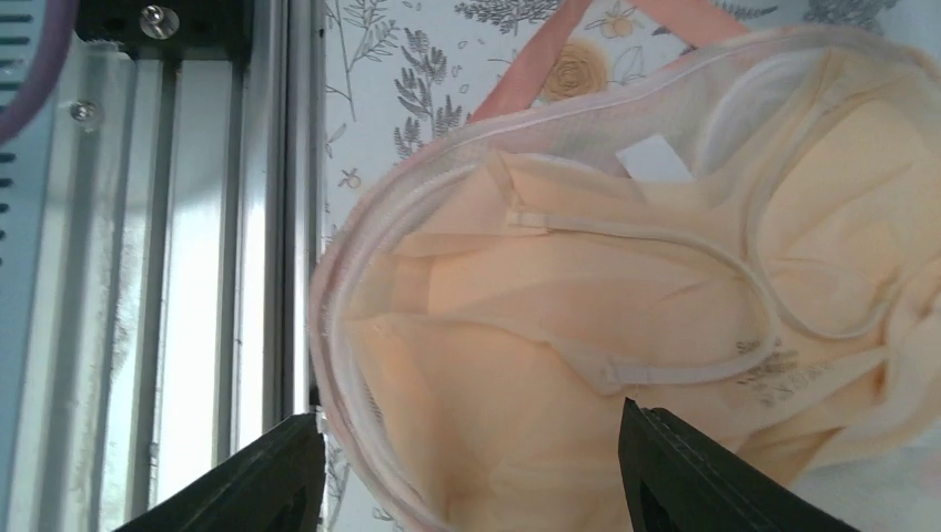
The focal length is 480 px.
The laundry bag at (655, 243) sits 124mm from the gripper's fingertips.
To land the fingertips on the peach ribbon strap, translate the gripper 112mm to the right, 79mm up and 217mm forward.
